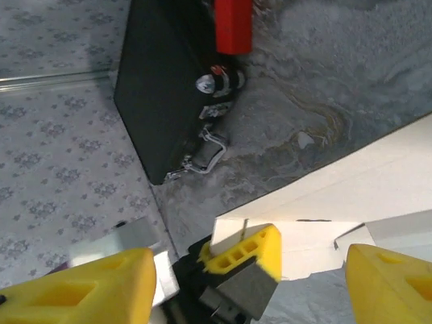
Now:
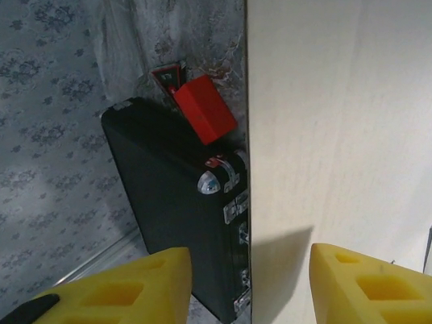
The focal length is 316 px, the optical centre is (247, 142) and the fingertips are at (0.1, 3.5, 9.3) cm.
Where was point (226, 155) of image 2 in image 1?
[229, 69]
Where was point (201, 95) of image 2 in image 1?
[238, 13]
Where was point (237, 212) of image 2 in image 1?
[212, 114]
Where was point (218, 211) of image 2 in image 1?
[199, 106]
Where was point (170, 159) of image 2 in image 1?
[185, 46]
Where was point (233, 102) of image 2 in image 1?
[258, 34]
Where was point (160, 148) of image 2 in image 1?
[181, 32]
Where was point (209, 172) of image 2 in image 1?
[211, 77]
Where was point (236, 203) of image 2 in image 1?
[215, 108]
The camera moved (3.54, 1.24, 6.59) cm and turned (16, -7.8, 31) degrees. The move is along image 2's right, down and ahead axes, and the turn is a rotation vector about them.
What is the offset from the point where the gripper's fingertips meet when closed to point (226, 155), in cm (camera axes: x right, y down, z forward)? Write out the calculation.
Match in image 1: (229, 69)
Lens distortion: small
Without the rotation = (229, 69) rotated by (-16, 7.8, -31) degrees = (259, 162)
Disparity in x = 259 - 226 = 33 px
Pixels from centre = 259 - 247 = 12 px
Depth = (focal length × move right - pixels from centre × move ahead) / disparity = (316 × 3.54 - 12 × 6.59) / 33 = (1118.64 - 79.08) / 33 = 1039.56 / 33 = 31.5 cm
Right of the camera = (x - centre x) × depth / focal length = (226 - 247) × 31.5 / 316 = -2.1 cm
Down from the camera = (y - centre y) × depth / focal length = (155 - 142) × 31.5 / 316 = 1.3 cm
From the fingertips = (right, down, depth) - fingertips = (-2.1, 1.3, 31.5) - (0.1, 3.5, 9.3) = (-2.2, -2.2, 22.2) cm
Is that point where the fingertips would close? no
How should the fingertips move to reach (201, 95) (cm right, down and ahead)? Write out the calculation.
Match in image 1: (238, 13)
Lens distortion: small
Without the rotation = (238, 13) rotated by (-16, 7.8, -31) degrees = (240, 114)
Disparity in x = 240 - 201 = 39 px
Pixels from centre = 240 - 247 = -7 px
Depth = (focal length × move right - pixels from centre × move ahead) / disparity = (316 × 3.54 - (-7) × 6.59) / 39 = (1118.64 - (-46.13)) / 39 = 1164.77 / 39 = 29.9 cm
Right of the camera = (x - centre x) × depth / focal length = (201 - 247) × 29.9 / 316 = -4.4 cm
Down from the camera = (y - centre y) × depth / focal length = (95 - 142) × 29.9 / 316 = -4.4 cm
From the fingertips = (right, down, depth) - fingertips = (-4.4, -4.4, 29.9) - (0.1, 3.5, 9.3) = (-4.5, -7.9, 20.6) cm
Is that point where the fingertips would close? no
